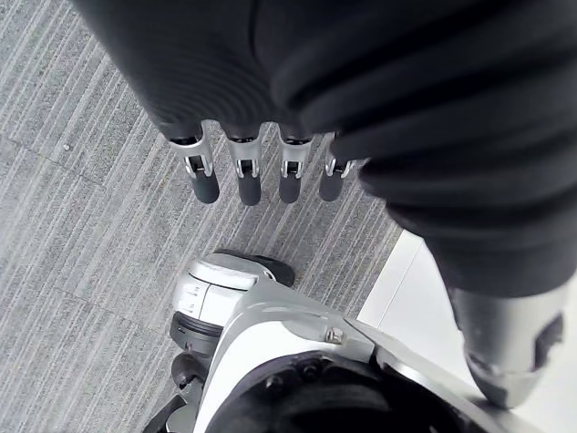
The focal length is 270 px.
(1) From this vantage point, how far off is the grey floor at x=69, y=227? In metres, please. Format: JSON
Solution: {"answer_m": 0.536}
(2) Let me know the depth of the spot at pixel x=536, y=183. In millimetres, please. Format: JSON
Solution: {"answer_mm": 63}
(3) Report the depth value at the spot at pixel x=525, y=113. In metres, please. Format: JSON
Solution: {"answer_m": 0.056}
